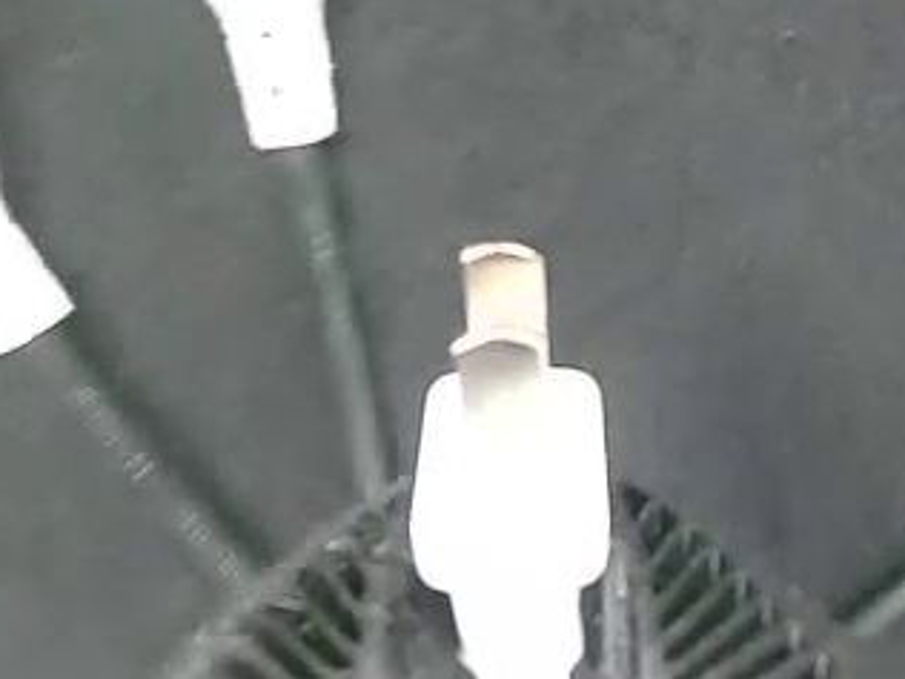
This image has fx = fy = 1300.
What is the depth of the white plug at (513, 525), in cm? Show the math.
Actual size ≈ 1.8 cm
Edge pixels: (410, 525), (608, 525)
Size in the image = 608 - 410 = 198 px
Distance = focal length * actual size / size in the image = 1300 * 1.8 / 198 = 11.8 cm
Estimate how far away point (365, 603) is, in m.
0.109
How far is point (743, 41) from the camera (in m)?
0.181
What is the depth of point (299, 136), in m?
0.174
